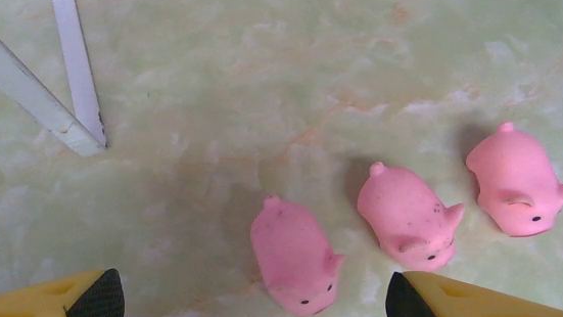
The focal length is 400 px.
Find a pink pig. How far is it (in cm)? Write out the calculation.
Location: (522, 195)
Edge pixels: (487, 211), (546, 156)
Size in pixels = √((546 − 487)² + (211 − 156)²) = 81 px
True size ≈ 3.4 cm
Depth = focal length × true size / size in pixels = 400 × 3.4 / 81 = 16.8 cm
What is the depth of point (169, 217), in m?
0.185
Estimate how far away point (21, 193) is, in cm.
18.8
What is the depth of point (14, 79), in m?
0.125
